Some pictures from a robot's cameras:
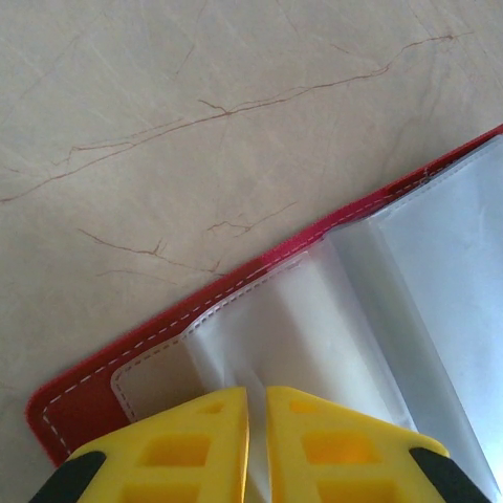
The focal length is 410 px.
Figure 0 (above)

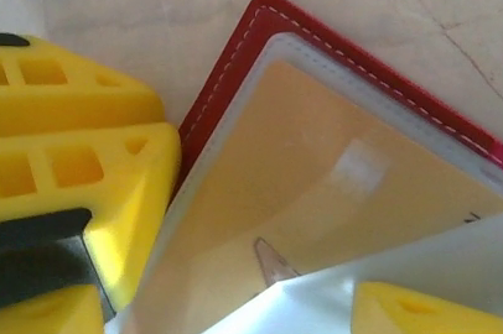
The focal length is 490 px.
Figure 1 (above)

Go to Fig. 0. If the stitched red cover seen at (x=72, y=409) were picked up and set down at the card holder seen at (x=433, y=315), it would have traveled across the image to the right.
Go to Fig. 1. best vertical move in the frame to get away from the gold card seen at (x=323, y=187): down
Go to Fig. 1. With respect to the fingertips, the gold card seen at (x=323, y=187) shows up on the right side of the frame.
